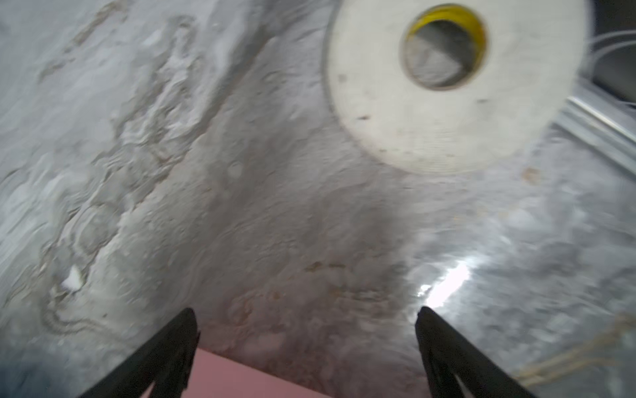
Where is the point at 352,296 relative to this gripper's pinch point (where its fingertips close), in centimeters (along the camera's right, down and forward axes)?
(2.6, 0.7, 4.2)

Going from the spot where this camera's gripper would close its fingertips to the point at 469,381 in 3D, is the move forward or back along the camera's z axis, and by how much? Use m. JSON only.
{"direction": "back", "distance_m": 0.028}

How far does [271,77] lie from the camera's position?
5.77 inches

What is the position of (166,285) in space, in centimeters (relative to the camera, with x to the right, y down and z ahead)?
(-10.7, 6.3, 16.7)

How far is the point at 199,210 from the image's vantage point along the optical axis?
16.0cm

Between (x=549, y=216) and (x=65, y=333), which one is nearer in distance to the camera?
(x=549, y=216)

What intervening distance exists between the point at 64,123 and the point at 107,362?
0.19 m

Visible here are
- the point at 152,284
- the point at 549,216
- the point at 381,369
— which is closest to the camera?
the point at 549,216

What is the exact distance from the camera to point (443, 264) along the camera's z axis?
125 millimetres

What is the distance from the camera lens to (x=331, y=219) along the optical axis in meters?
0.14

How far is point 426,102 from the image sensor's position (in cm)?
11.6

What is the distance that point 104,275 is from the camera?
0.18m

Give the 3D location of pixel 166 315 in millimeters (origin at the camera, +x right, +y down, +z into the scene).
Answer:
(-108, 84, 168)

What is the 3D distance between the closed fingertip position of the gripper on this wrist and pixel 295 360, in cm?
7.1

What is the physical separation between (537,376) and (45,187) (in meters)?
0.37

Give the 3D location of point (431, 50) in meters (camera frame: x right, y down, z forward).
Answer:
(0.067, -0.074, 0.121)

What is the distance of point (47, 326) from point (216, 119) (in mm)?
233

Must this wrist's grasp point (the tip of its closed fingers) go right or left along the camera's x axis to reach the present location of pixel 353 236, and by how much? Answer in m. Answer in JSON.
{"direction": "right", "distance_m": 0.026}

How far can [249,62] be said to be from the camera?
0.492 ft

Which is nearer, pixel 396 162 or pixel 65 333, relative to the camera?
pixel 396 162

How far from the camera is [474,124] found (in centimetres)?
11.2

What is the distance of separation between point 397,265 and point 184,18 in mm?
216

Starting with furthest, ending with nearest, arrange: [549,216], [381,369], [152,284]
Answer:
1. [152,284]
2. [381,369]
3. [549,216]

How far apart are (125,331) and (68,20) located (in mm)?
244

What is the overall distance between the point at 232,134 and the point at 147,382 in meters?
0.13

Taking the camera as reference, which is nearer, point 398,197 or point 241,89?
point 398,197

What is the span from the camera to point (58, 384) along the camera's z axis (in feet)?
0.64
